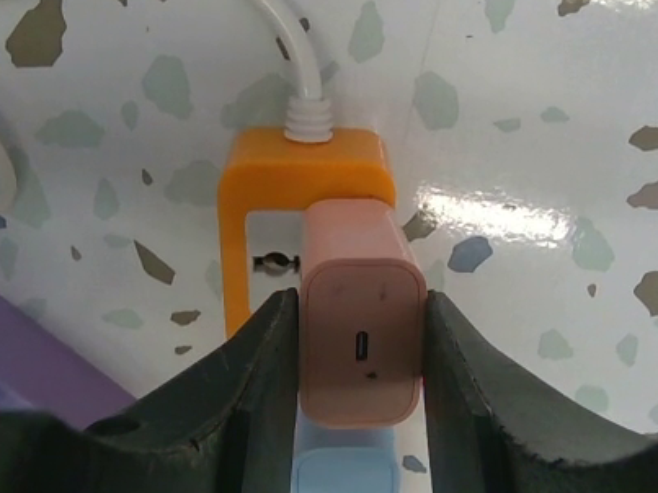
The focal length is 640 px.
(1) Distance of the pink plug seen at (358, 320) from the lens, in millimeters? Tell me briefly.
Solution: The depth of the pink plug seen at (358, 320) is 137 millimeters.
(2) Distance of the orange power strip seen at (307, 164) from the lens, in millimeters? Tell me briefly.
Solution: The depth of the orange power strip seen at (307, 164) is 170 millimeters.
(3) Distance of the point at (529, 394) from the lens, in millimeters? Tell me briefly.
Solution: The depth of the point at (529, 394) is 86 millimeters.
(4) Distance of the point at (600, 208) from the lens, in millimeters? Tell me briefly.
Solution: The depth of the point at (600, 208) is 206 millimeters.
